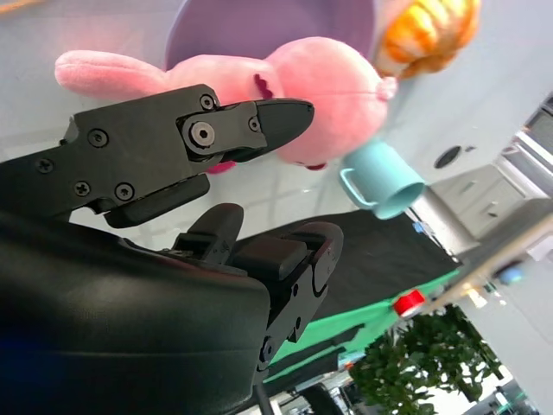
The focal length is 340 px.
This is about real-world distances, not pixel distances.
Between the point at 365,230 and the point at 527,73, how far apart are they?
571mm

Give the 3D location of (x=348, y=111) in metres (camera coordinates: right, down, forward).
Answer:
(0.051, -0.071, 0.247)

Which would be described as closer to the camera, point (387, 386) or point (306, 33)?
point (306, 33)

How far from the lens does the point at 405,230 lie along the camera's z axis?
3.345 ft

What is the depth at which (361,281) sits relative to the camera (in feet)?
2.99

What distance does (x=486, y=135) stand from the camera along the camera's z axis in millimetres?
610

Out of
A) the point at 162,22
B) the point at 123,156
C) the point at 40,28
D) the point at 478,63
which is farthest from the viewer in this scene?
the point at 478,63

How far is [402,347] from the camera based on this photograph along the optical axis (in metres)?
2.93

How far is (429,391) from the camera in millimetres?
2836

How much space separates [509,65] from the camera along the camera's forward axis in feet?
1.53

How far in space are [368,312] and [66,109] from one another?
848 mm

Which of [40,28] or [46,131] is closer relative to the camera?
[40,28]

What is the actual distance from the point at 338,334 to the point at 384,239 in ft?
1.00

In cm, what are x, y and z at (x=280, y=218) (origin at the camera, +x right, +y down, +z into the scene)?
(0.2, 1.3, 54.7)

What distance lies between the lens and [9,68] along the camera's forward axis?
229 millimetres

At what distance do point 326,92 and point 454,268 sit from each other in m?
0.92

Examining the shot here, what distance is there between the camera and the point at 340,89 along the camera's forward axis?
0.24 m

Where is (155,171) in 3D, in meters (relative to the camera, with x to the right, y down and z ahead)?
(-0.030, -0.009, 0.082)

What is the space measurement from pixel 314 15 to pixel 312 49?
2.98 inches

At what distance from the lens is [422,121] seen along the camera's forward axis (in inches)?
18.94

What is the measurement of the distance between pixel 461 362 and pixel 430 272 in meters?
2.36

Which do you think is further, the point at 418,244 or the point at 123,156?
the point at 418,244

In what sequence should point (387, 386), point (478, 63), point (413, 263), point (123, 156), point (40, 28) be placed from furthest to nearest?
point (387, 386) > point (413, 263) > point (478, 63) > point (40, 28) > point (123, 156)
